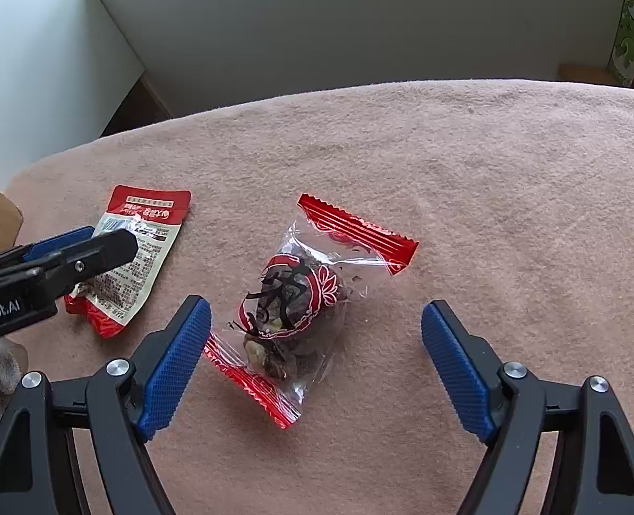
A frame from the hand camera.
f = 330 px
- Measure the spot at (x=251, y=168) to the spot at (x=132, y=210), straight line.
[1] 0.088 m [2] 0.224 m [3] 0.055 m [4] 0.140 m
- 1
- Checking: how far is the spot at (x=308, y=422) from my camera right now?
[1] 0.201 m [2] 0.119 m
- 2
- Please estimate how far the spot at (x=202, y=276) lies from the spot at (x=308, y=422).
[1] 0.012 m [2] 0.089 m [3] 0.046 m [4] 0.024 m
- 2
